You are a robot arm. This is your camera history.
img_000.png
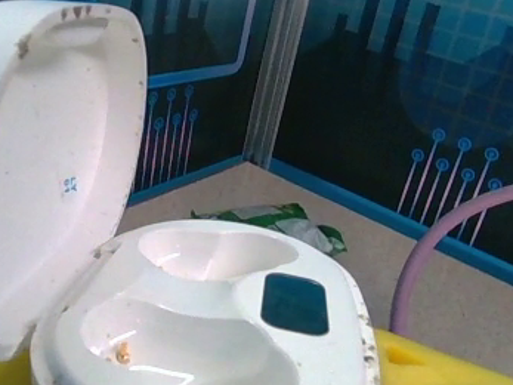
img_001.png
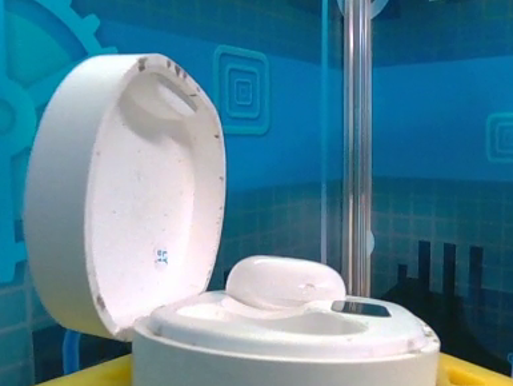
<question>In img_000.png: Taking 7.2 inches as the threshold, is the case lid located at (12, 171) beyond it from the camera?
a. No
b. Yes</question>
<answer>a.</answer>
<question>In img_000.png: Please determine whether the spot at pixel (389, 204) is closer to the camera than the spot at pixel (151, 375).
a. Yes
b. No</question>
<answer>b.</answer>
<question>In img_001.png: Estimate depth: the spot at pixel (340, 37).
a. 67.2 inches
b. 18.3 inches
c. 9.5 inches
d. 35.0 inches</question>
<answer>d.</answer>
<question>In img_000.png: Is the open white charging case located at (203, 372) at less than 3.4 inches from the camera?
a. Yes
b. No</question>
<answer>a.</answer>
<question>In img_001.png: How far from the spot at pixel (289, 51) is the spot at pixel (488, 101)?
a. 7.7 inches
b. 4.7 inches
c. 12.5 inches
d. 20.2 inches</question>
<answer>c.</answer>
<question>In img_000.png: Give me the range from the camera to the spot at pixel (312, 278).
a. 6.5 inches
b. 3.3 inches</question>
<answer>b.</answer>
